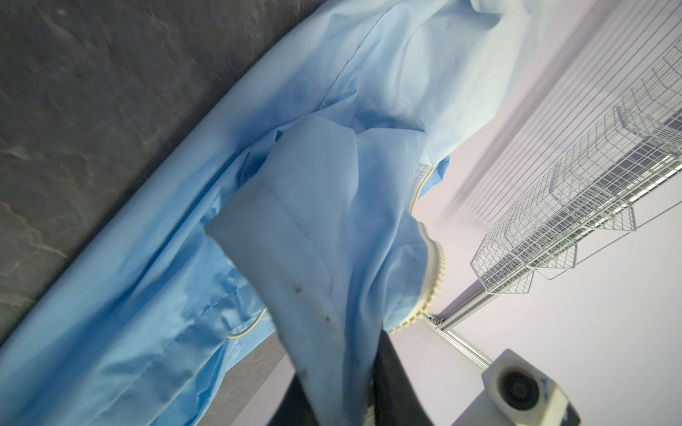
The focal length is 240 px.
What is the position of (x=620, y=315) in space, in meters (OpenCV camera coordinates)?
(0.601, 0.215, 0.521)

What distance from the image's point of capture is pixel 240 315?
0.176 m

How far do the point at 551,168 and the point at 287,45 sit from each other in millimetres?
573

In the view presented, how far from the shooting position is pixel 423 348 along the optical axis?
0.848 m

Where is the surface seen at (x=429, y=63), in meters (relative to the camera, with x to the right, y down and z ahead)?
(0.073, -0.118, 0.206)

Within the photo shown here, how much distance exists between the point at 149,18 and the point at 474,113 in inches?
9.72

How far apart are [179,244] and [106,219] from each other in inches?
1.30

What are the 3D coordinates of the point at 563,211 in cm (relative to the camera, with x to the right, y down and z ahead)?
(44.6, 0.3, 48.9)

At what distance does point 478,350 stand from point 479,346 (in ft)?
0.062

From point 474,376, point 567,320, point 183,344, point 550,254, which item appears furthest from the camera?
point 474,376

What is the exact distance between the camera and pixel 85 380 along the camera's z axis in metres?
0.110

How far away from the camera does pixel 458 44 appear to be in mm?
194

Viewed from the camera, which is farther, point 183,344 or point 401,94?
point 401,94

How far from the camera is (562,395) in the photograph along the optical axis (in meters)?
0.126

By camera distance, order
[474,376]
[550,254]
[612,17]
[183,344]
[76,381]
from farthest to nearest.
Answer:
[474,376]
[550,254]
[612,17]
[183,344]
[76,381]

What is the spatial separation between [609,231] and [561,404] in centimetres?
51.6

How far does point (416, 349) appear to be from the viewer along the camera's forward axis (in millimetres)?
842

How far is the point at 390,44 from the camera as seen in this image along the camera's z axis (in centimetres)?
18.5

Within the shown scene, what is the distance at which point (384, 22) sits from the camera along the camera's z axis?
0.171 metres

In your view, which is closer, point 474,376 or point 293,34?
point 293,34

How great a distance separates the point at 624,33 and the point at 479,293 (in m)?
0.587

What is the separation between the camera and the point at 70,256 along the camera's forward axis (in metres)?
0.101

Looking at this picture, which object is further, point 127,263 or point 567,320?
point 567,320
